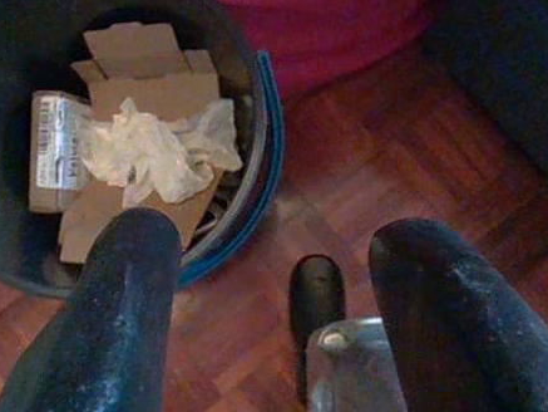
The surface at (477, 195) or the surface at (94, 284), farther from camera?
The more distant is the surface at (477, 195).

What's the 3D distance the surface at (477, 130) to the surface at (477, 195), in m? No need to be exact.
That's roughly 0.09 m.

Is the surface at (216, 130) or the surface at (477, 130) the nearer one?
The surface at (216, 130), I think.

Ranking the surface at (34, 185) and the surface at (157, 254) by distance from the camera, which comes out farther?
The surface at (34, 185).

